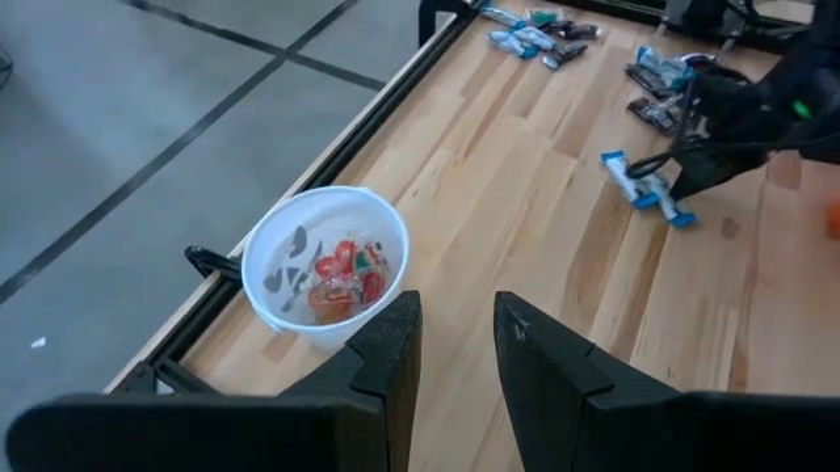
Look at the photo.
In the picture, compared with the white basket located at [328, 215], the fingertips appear lower.
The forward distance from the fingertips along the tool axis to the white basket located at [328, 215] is 32.3 centimetres.
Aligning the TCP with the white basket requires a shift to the left.
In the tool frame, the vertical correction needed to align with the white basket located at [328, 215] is 7.1 centimetres down.
